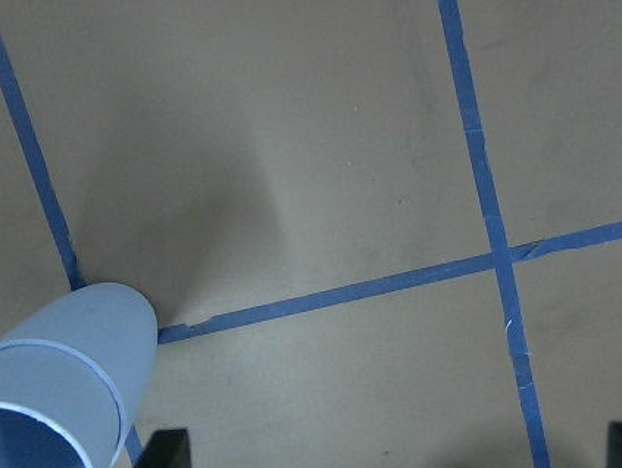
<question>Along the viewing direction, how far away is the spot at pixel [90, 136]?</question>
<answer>~0.385 m</answer>
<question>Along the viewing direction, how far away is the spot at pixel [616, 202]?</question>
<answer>~0.375 m</answer>
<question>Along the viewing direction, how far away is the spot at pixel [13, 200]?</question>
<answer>~0.400 m</answer>
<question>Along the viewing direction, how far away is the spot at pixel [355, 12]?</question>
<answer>~0.354 m</answer>
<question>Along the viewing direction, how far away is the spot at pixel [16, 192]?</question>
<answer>~0.398 m</answer>
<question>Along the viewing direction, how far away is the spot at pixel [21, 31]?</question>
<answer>~0.370 m</answer>
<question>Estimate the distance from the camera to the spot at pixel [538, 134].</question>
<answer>~0.367 m</answer>
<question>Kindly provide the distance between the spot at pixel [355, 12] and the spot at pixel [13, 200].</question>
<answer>~0.222 m</answer>
